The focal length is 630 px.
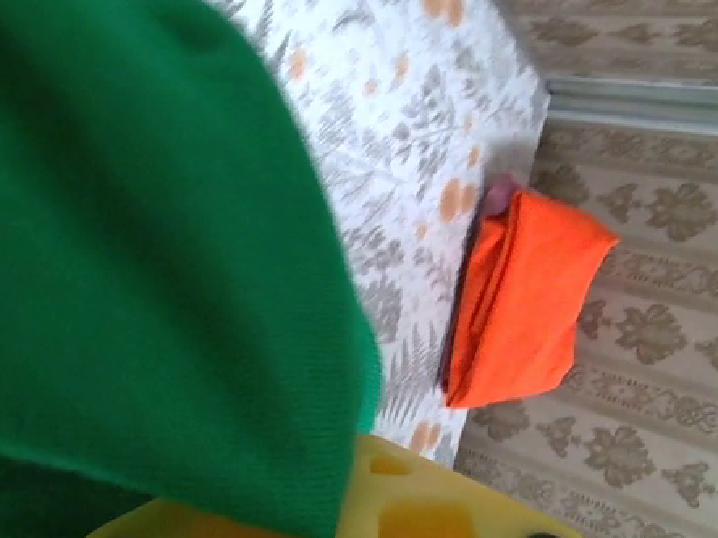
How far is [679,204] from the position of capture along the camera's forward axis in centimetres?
72.3

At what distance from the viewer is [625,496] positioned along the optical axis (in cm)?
70.3

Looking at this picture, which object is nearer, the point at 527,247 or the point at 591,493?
the point at 527,247

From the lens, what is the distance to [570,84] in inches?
30.23

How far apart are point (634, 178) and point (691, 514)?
0.364m

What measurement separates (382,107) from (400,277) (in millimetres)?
144

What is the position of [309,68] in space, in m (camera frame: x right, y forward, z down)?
(-0.027, 0.342, -0.111)

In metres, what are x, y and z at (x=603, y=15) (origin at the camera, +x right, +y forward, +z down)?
(0.228, 0.589, -0.237)

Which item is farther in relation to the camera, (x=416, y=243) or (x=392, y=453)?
(x=416, y=243)

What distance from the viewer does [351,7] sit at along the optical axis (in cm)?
36.1

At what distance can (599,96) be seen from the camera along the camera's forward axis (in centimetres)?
75.8

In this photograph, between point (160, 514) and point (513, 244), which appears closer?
point (160, 514)

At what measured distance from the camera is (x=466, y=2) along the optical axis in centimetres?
49.3

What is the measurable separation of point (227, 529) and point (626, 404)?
0.726 meters

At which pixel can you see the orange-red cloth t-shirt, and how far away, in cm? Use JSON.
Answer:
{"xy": [521, 317], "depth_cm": 61.4}

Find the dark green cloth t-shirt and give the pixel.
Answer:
(68, 220)

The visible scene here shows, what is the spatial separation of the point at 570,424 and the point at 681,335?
15.5cm

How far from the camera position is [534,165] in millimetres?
806

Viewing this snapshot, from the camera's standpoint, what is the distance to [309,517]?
0.067m
